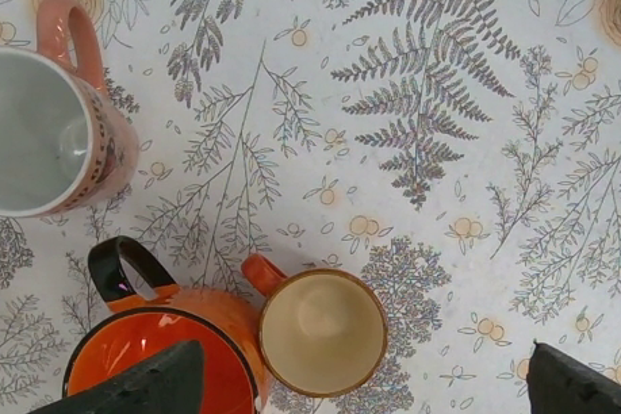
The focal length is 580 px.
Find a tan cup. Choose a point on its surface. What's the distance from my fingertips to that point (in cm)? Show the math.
Where the fingertips would meet: pixel (360, 355), depth ≈ 14.9 cm
Tan cup: pixel (325, 315), depth ≈ 28.9 cm
Ahead = object depth − fingertip depth = 28.9 − 14.9 = 14.0 cm
Right of the fingertips ≈ -2.0 cm
Down from the fingertips ≈ -0.2 cm
Distance = √(ahead² + right² + down²) = √(14.0² + (-2.0)² + (-0.2)²) = 14.1 cm
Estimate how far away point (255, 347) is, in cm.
28.5
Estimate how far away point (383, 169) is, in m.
0.33
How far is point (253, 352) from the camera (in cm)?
27.7
